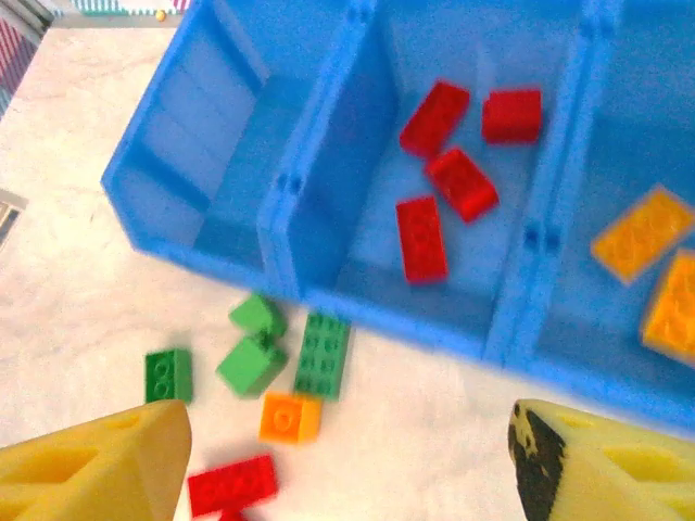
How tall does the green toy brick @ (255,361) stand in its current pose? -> I'd say 0.032 m.
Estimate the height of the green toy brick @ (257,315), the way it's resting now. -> It stands 0.031 m high.
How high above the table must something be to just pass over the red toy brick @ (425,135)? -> Its top is 0.027 m up.
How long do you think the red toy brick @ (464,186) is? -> Maybe 0.057 m.
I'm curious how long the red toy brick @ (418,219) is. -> around 0.067 m
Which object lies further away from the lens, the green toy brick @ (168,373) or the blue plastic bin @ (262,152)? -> My answer is the blue plastic bin.
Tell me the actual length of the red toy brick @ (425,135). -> Looks like 0.068 m.
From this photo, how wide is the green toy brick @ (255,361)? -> I'd estimate 0.045 m.
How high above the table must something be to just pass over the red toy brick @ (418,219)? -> Its top is 0.028 m up.
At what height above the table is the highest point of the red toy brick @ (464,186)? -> It reaches 0.026 m.
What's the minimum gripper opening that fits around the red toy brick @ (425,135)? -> About 0.034 m across.
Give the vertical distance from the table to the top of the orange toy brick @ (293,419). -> Its top is 0.040 m up.
